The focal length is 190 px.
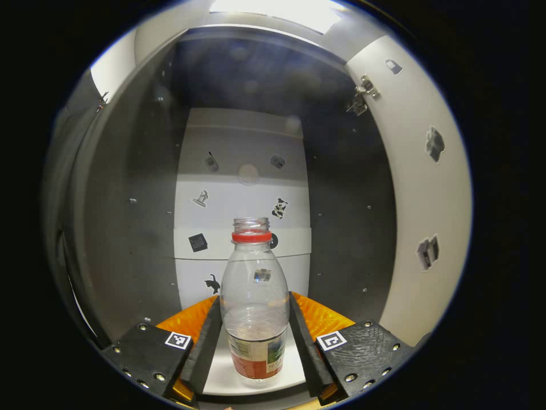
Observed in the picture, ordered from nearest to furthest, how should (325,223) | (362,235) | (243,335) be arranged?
(243,335)
(362,235)
(325,223)

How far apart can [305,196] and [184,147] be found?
1.150 feet

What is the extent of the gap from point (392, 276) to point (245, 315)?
20.9cm

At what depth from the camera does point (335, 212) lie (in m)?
0.350

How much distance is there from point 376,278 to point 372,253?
4.6cm

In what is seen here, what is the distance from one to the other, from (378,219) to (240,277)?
22.3 cm

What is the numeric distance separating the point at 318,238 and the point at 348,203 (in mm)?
136

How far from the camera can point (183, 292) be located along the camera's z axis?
1.123ft

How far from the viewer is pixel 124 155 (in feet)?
0.489

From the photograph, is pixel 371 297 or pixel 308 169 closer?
pixel 371 297

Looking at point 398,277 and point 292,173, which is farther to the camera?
point 292,173

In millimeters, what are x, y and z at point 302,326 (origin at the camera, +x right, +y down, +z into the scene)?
(22, 91, 94)

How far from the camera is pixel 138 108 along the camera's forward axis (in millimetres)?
151

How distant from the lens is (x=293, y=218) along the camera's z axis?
18.65 inches

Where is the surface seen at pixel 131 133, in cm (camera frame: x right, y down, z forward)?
(-16.9, -10.1, 15.2)

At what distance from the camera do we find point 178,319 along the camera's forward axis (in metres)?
0.091

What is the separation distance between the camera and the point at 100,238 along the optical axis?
0.359 feet

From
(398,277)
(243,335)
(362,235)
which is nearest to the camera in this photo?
(243,335)

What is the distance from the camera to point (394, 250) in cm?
20.0

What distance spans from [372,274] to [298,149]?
0.419 meters

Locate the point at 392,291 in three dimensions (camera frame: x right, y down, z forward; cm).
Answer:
(17.3, 13.5, 18.5)

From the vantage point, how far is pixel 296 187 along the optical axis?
490 mm
